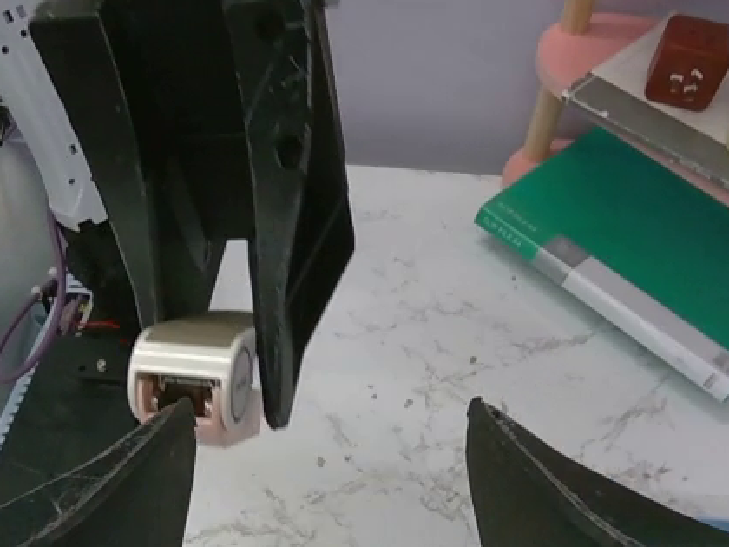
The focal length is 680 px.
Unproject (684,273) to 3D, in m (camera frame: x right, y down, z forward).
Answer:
(0.337, 0.001, 0.726)

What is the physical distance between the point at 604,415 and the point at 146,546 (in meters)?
0.612

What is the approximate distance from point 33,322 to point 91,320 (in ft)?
0.219

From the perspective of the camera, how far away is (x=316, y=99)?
0.621 ft

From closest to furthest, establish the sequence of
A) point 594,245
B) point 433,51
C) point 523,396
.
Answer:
point 523,396 < point 594,245 < point 433,51

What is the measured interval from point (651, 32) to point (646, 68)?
6.4 cm

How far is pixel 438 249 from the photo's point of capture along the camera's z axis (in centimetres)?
79.0

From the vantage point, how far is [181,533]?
133mm

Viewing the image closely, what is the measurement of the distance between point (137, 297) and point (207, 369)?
0.043 meters

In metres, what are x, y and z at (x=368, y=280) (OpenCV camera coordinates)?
(0.004, 0.009, 0.755)

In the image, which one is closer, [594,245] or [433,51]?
[594,245]

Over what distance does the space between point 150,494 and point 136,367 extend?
0.066 meters

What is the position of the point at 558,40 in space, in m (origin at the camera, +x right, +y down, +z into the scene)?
(0.199, -0.238, 0.726)

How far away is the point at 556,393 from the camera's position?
0.666 m

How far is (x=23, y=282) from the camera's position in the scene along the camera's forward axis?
2.391 ft

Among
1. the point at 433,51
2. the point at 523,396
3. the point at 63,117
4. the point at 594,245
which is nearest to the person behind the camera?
the point at 63,117

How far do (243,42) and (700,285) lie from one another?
66.1 cm

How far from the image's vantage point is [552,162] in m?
0.824

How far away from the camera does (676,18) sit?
63.0 centimetres

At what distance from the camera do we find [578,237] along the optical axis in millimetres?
750

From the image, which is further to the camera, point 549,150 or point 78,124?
point 549,150

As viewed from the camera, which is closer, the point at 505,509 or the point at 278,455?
the point at 505,509

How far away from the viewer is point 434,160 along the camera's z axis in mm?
941
